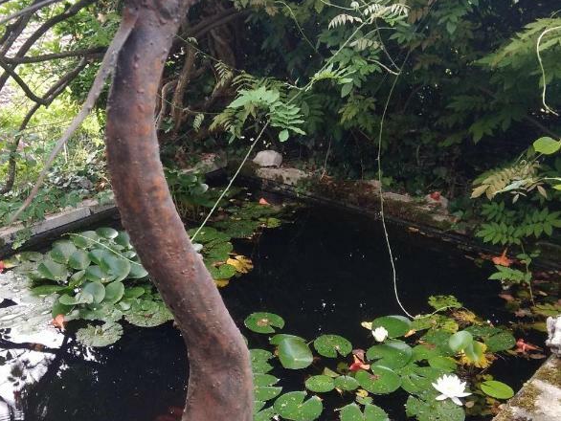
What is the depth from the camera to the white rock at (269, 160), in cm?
496.9
